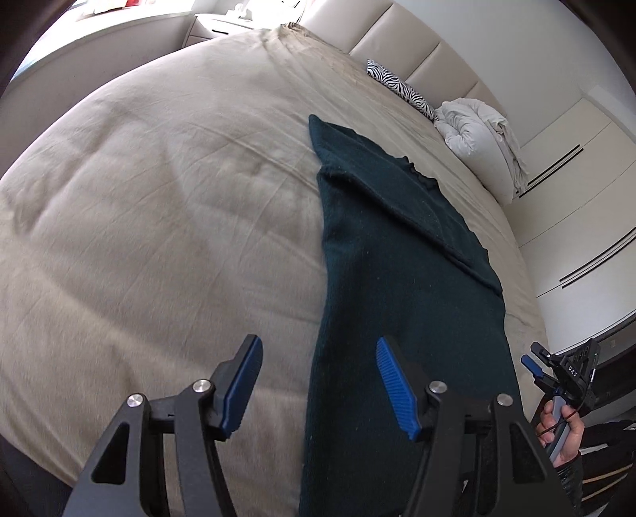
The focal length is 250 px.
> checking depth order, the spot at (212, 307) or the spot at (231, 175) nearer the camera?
the spot at (212, 307)
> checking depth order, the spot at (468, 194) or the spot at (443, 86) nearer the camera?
the spot at (468, 194)
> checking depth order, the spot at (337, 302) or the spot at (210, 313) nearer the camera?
the spot at (210, 313)
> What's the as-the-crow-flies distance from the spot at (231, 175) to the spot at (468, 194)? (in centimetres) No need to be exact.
82 centimetres
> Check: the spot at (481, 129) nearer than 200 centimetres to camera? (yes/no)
yes
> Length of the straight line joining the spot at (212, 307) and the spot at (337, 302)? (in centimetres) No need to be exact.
9 centimetres
